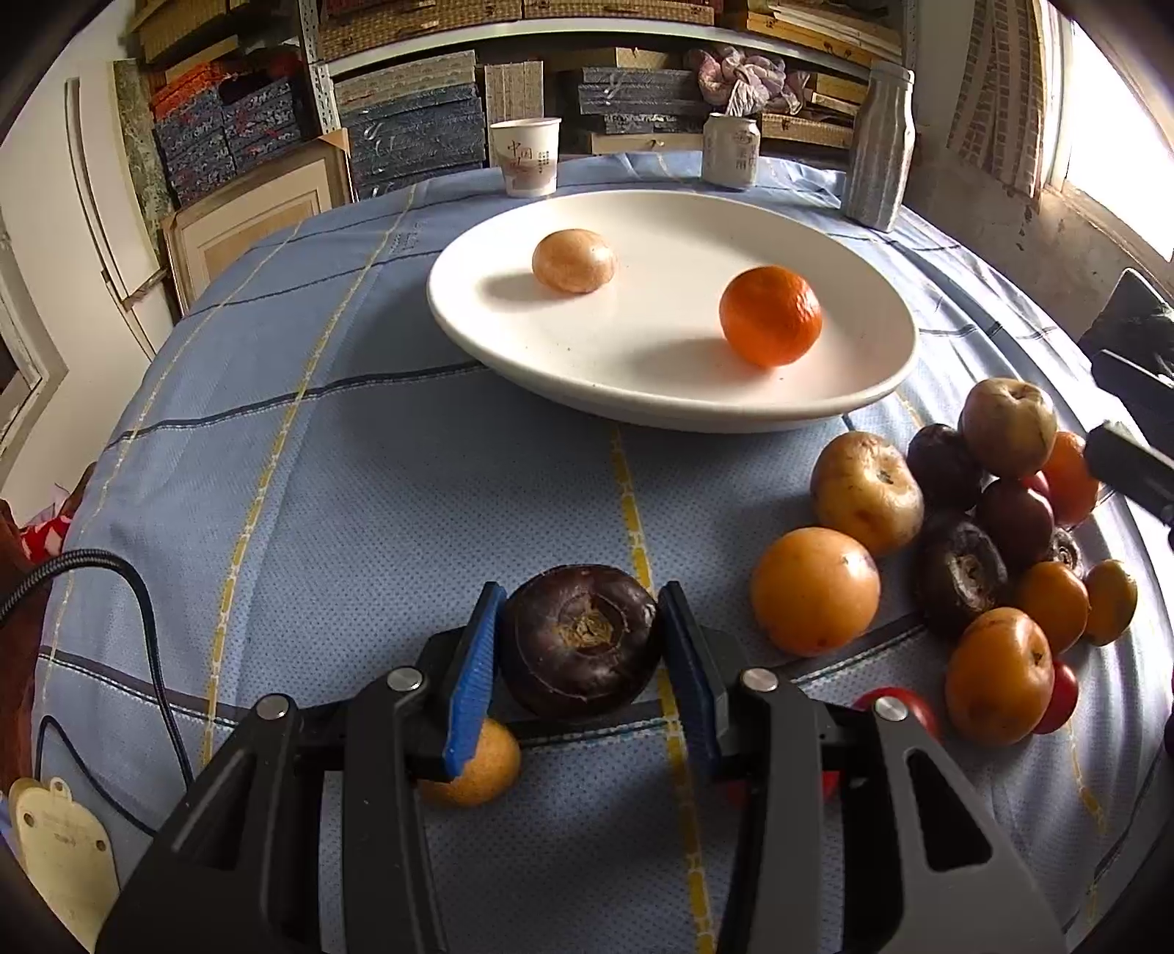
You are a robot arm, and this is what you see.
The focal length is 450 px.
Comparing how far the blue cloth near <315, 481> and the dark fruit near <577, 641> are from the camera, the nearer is the dark fruit.
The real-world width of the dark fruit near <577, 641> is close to 0.038 m.
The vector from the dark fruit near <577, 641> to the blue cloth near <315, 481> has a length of 0.134 m.
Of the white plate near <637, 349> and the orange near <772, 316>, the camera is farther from the white plate.
